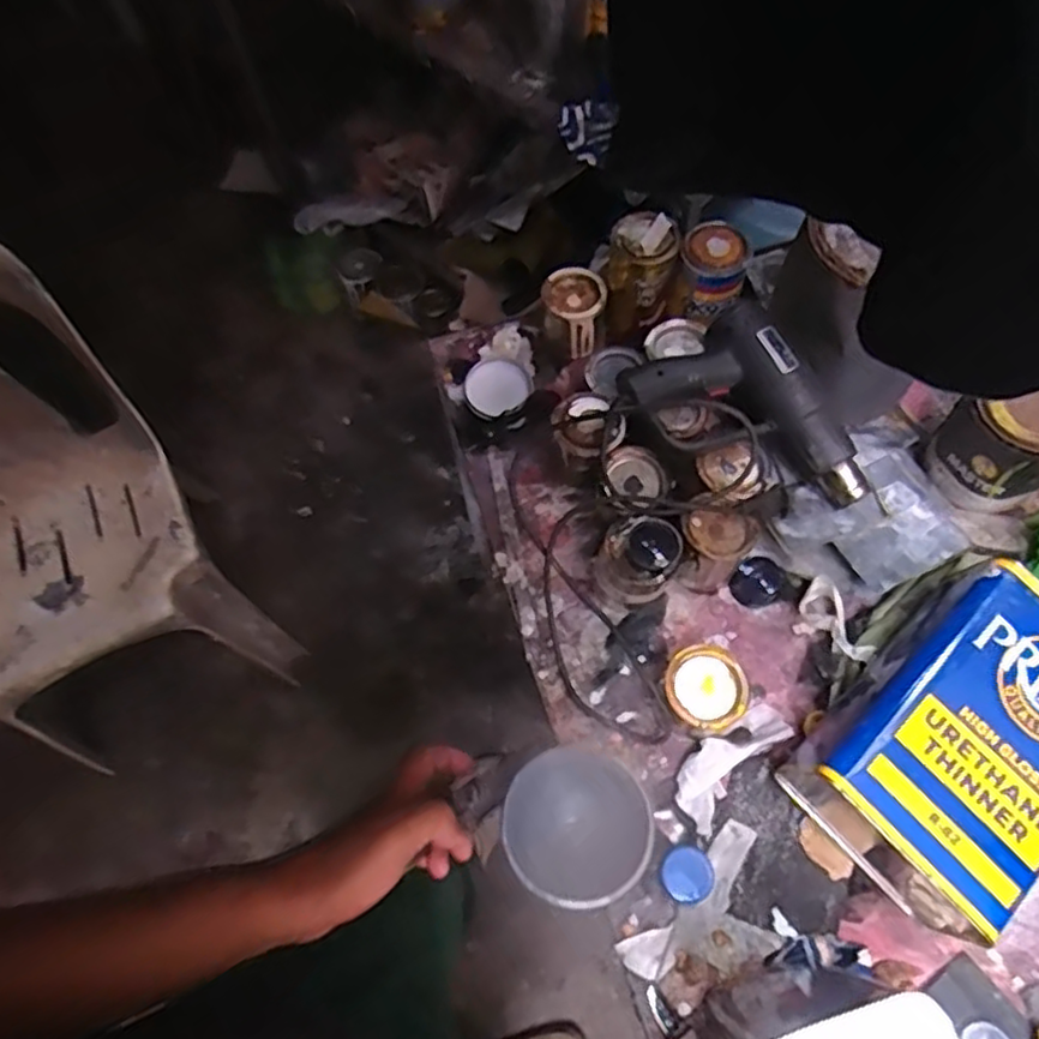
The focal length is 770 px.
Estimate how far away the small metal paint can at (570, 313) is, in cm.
88.6
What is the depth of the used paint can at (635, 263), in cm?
83.0
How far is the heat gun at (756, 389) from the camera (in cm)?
74.4
